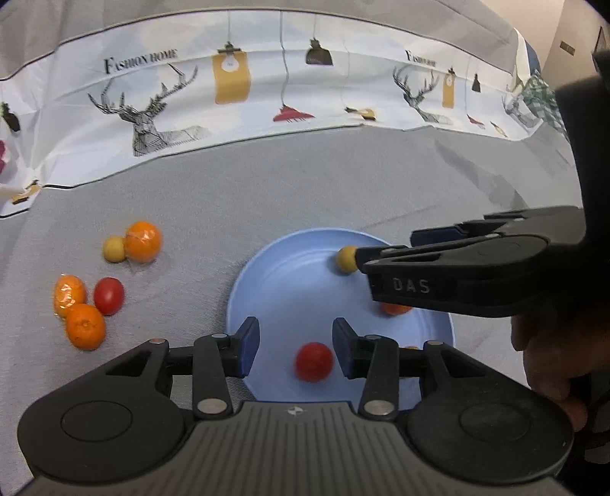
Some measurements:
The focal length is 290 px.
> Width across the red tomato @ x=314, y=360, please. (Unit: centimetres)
About 2.9 cm.
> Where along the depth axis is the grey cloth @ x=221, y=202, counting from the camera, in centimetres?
About 31.4 cm.
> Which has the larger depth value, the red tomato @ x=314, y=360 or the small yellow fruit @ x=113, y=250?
The small yellow fruit.
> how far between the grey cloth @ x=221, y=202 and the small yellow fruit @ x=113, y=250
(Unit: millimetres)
About 134 mm.
